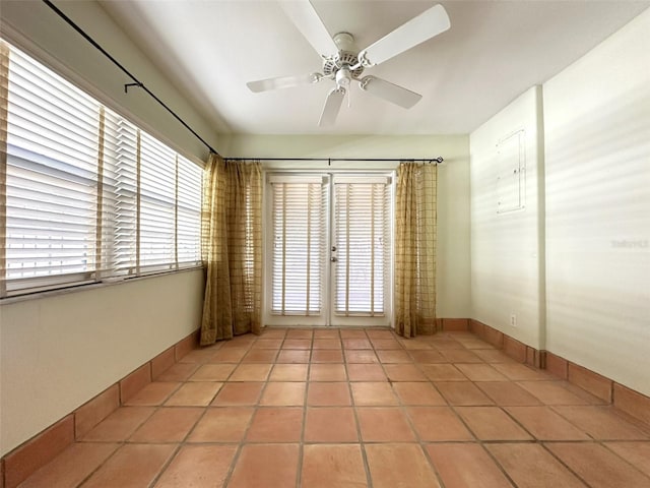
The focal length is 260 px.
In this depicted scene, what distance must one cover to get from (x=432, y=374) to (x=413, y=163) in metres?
2.19

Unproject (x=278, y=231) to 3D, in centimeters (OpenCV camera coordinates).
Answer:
(-57, -16, 324)

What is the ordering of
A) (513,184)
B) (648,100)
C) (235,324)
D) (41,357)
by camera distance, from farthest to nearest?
(235,324), (513,184), (648,100), (41,357)

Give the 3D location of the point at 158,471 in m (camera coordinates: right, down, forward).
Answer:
(-0.73, 1.00, 1.16)

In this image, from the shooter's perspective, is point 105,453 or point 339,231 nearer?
point 105,453

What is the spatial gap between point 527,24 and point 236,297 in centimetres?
319

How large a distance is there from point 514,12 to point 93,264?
2.72 m

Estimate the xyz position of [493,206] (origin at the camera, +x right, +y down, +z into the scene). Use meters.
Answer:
(1.75, -0.39, 2.75)

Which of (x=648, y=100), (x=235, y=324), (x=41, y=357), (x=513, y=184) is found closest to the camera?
(x=41, y=357)

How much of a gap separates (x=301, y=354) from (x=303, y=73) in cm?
238

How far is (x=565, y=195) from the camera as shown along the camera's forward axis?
1.97m

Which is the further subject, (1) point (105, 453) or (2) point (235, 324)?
(2) point (235, 324)

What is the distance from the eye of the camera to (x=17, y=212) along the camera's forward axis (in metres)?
1.10

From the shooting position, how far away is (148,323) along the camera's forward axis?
190 cm

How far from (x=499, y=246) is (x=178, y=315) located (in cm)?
309

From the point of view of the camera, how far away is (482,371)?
212 cm

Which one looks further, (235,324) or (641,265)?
(235,324)

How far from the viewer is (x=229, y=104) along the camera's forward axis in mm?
2479

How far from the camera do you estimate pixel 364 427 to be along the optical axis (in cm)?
144

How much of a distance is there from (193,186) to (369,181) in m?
1.94

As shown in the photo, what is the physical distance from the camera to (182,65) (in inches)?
76.4

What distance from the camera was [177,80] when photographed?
2.12 metres

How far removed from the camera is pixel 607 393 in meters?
1.66
